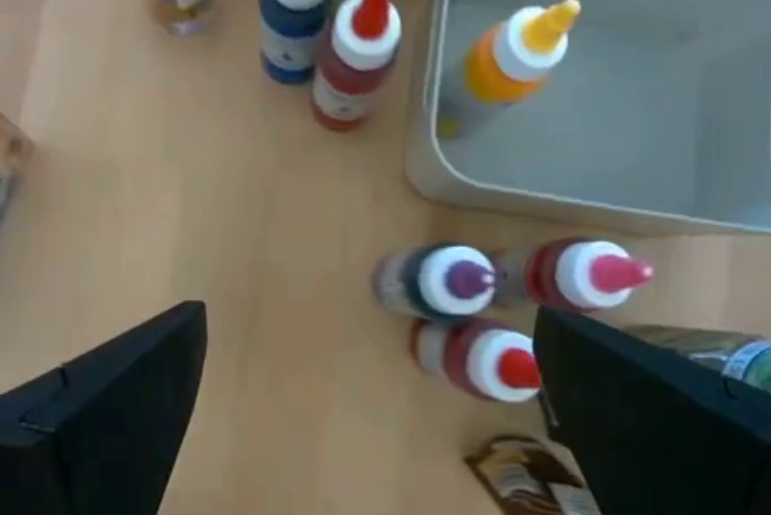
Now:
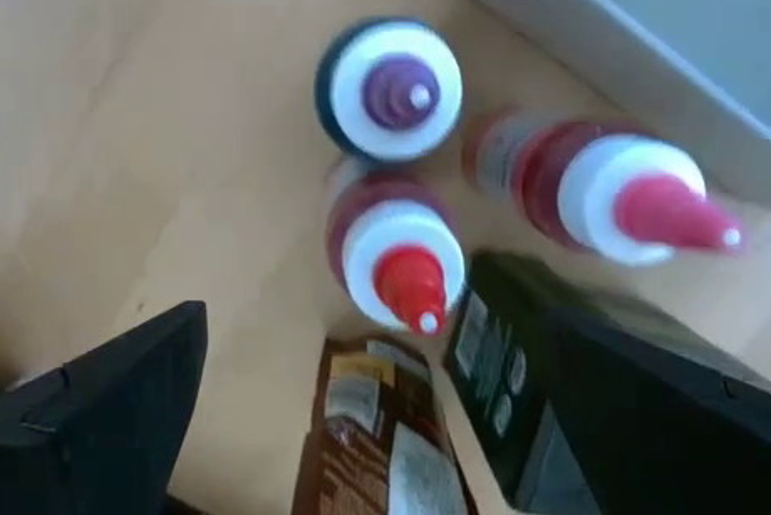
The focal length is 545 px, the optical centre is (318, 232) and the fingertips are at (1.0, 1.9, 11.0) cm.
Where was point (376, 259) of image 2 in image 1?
[496, 366]
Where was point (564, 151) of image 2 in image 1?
[549, 266]
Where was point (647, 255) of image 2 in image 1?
[621, 297]
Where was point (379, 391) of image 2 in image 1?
[525, 468]
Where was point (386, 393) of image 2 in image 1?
[529, 467]
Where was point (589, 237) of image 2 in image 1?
[589, 302]
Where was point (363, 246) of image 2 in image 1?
[485, 363]
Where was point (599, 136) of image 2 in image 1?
[562, 250]
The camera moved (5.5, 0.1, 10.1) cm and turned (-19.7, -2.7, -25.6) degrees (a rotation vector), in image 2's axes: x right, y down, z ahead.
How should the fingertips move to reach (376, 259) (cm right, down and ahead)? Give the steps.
In image 1: (496, 366)
Lens distortion: small
With the camera's turn undone = (496, 366) rotated by (19.7, 2.7, 25.6) degrees = (482, 249)
Shift in x = 482 - 376 = 106 px
Pixels from centre = 482 - 318 = 164 px
Depth = (focal length * move right - pixels from centre * move ahead) / shift = (545 * 5.5 - 164 * 10.1) / 106 = (2997.5 - 1656.4) / 106 = 1341.1 / 106 = 12.7 cm
Right of the camera = (x - centre x) * depth / focal length = (376 - 318) * 12.7 / 545 = 1.4 cm
Down from the camera = (y - centre y) * depth / focal length = (259 - 232) * 12.7 / 545 = 0.6 cm
From the fingertips = (right, down, depth) - fingertips = (1.4, 0.6, 12.7) - (1.0, 1.9, 11.0) = (0.4, -1.3, 1.7) cm
Between the fingers? no
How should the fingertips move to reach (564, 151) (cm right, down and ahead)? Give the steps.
In image 1: (549, 266)
Lens distortion: small
With the camera's turn undone = (549, 266) rotated by (19.7, 2.7, 25.6) degrees = (584, 187)
Shift in y = 187 - 151 = 36 px
Pixels from centre = 187 - 232 = -45 px
Depth = (focal length * move down - pixels from centre * move ahead) / shift = (545 * 0.1 - (-45) * 10.1) / 36 = (54.5 - (-454.5)) / 36 = 509 / 36 = 14.1 cm
Right of the camera = (x - centre x) * depth / focal length = (564 - 318) * 14.1 / 545 = 6.4 cm
Down from the camera = (y - centre y) * depth / focal length = (151 - 232) * 14.1 / 545 = -2.1 cm
From the fingertips = (right, down, depth) - fingertips = (6.4, -2.1, 14.1) - (1.0, 1.9, 11.0) = (5.4, -4.0, 3.1) cm
Between the fingers? no
